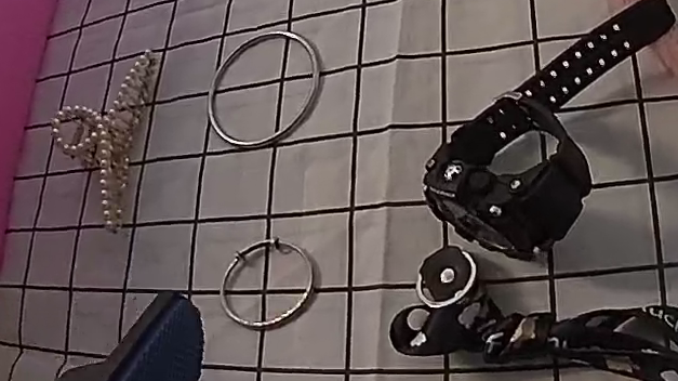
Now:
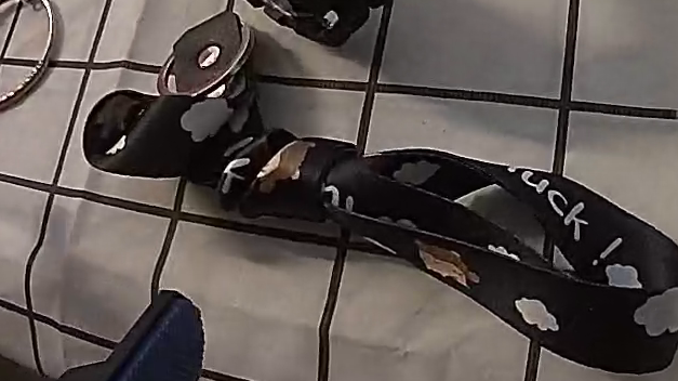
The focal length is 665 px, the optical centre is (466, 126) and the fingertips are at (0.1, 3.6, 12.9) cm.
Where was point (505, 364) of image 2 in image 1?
out of view
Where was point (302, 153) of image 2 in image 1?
[532, 323]
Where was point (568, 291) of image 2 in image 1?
out of view
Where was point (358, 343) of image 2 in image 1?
out of view
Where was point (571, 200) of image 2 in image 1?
[674, 317]
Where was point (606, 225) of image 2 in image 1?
out of view
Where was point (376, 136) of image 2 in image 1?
[561, 304]
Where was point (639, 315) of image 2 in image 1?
out of view
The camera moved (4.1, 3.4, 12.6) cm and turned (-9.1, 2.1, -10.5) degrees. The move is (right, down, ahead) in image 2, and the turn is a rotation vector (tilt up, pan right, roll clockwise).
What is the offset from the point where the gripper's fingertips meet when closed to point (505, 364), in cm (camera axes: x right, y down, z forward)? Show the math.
Match in image 1: out of view, so can't triangulate
Estimated depth ≈ 13.6 cm
Right of the camera ≈ 0.8 cm
Down from the camera ≈ 5.1 cm
Offset = (right, down, depth) − fingertips = (0.8, 5.1, 13.6) − (0.1, 3.6, 12.9) = (0.7, 1.5, 0.7) cm
Between the fingers? maybe
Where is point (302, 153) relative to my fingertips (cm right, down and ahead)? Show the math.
Match in image 1: (532, 323)
Lens distortion: small
With the camera's turn undone = (532, 323) rotated by (9.1, -2.1, 10.5) degrees = (480, 219)
Shift in x = 480 − 302 = 178 px
Pixels from centre = 480 − 466 = 14 px
Depth = (focal length × move right − pixels from centre × move ahead) ÷ shift = (665 × 4.1 − 14 × 12.6) ÷ 178 = (2726.5 − 176.4) ÷ 178 = 2550.1 ÷ 178 = 14.3 cm
Right of the camera = (x − centre x) × depth ÷ focal length = (302 − 466) × 14.3 ÷ 665 = -3.5 cm
Down from the camera = (y − centre y) × depth ÷ focal length = (153 − 126) × 14.3 ÷ 665 = 0.6 cm
Offset = (right, down, depth) − fingertips = (-3.5, 0.6, 14.3) − (0.1, 3.6, 12.9) = (-3.6, -3.0, 1.4) cm
Between the fingers? no
